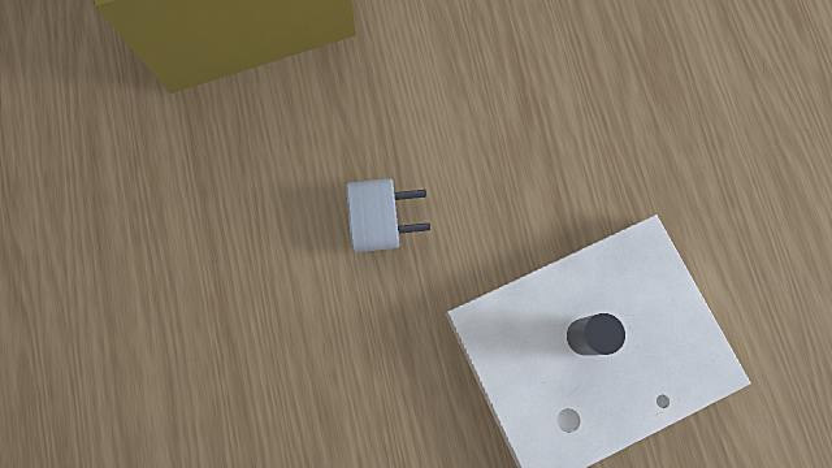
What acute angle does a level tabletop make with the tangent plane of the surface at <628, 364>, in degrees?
0

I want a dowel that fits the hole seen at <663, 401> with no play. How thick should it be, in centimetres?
0.7

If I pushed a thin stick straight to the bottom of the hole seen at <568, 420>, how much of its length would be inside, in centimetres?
0.4

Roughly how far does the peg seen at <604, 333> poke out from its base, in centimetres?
3.2

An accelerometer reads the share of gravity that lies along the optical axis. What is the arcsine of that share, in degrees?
78

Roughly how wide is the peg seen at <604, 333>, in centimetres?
1.9

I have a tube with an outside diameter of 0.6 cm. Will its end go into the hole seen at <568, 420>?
yes

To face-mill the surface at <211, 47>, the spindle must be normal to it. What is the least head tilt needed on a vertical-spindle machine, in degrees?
90

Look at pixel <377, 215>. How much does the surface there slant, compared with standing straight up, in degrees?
90

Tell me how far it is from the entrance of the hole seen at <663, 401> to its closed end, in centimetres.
0.4

